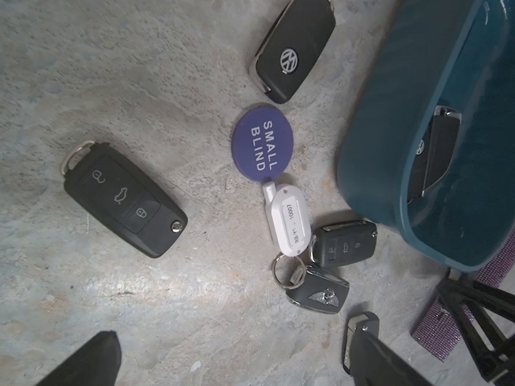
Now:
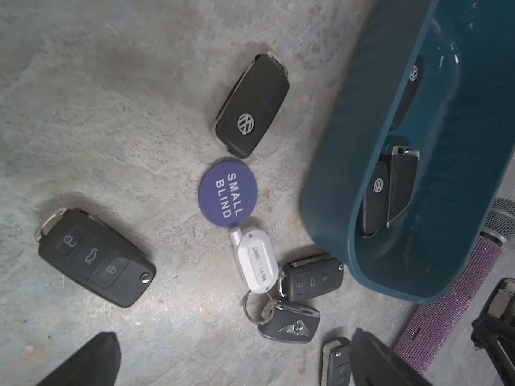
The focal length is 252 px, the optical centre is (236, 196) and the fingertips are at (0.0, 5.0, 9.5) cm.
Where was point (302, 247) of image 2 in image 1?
[333, 212]
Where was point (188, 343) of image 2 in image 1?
[214, 306]
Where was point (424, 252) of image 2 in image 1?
[461, 222]
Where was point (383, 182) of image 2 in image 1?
[424, 144]
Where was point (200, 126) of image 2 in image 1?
[237, 64]
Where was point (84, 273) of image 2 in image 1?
[112, 214]
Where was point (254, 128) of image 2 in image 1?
[297, 67]
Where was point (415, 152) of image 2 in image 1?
[457, 114]
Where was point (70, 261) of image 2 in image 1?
[98, 199]
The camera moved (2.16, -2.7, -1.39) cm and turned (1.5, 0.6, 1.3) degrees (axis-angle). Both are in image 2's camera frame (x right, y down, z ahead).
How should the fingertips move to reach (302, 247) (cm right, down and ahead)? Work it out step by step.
Same point in image 1: (333, 212)
Lens distortion: small, but non-square pixels can throw off triangulation
Depth by eye ≈ 23.0 cm
Right of the camera ≈ 6.0 cm
Down from the camera ≈ 4.4 cm
From the fingertips = (right, down, depth) − fingertips = (6.0, 4.4, 23.0) − (0.0, 5.0, 9.5) = (6.0, -0.6, 13.5) cm
Is that point where the fingertips would close? no
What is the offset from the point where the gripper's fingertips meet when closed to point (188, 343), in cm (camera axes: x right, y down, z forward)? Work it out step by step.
Same point in image 1: (214, 306)
Lens distortion: small, but non-square pixels can throw off triangulation
Depth by eye ≈ 19.9 cm
Right of the camera ≈ -3.8 cm
Down from the camera ≈ 10.8 cm
From the fingertips = (right, down, depth) − fingertips = (-3.8, 10.8, 19.9) − (0.0, 5.0, 9.5) = (-3.8, 5.8, 10.4) cm
Is that point where the fingertips would close? no
